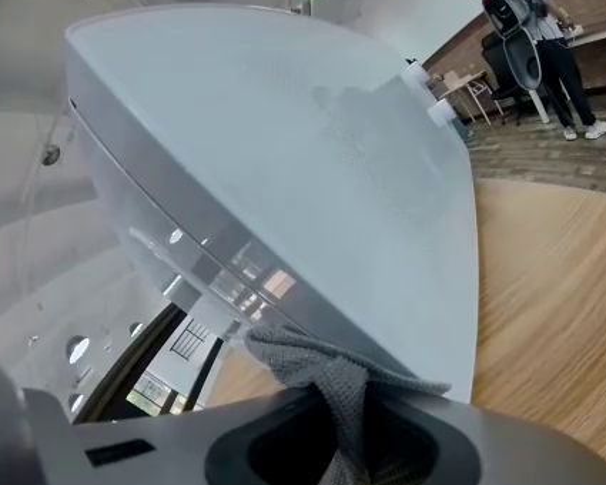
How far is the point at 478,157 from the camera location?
1.907m

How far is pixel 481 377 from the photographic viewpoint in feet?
0.310

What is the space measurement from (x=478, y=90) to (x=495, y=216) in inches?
147.19

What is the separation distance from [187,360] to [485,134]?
950.1 cm

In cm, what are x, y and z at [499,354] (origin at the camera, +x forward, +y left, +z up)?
(9.2, -12.7, -7.2)

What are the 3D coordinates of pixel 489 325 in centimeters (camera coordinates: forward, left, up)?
(11.3, -13.6, -5.9)

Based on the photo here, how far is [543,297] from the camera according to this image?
89 mm

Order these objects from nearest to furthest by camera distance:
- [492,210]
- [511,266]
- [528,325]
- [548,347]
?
[548,347], [528,325], [511,266], [492,210]

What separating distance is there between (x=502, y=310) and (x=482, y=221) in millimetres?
131

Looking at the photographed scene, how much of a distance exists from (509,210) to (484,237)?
50 millimetres

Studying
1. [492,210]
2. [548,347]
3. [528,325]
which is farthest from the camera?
[492,210]

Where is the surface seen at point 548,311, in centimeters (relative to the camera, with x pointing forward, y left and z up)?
(8.0, -16.0, -4.0)

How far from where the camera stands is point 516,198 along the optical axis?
0.577 ft

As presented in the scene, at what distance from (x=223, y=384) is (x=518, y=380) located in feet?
2.059

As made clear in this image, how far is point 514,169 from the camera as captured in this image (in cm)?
128.7

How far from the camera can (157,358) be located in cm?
611.7

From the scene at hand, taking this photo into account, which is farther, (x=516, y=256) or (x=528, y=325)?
(x=516, y=256)

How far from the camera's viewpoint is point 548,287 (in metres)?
0.090

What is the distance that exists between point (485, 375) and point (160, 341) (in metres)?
0.863

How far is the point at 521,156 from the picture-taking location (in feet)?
4.288

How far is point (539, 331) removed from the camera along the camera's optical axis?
7.8 cm

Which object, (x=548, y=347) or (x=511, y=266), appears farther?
(x=511, y=266)
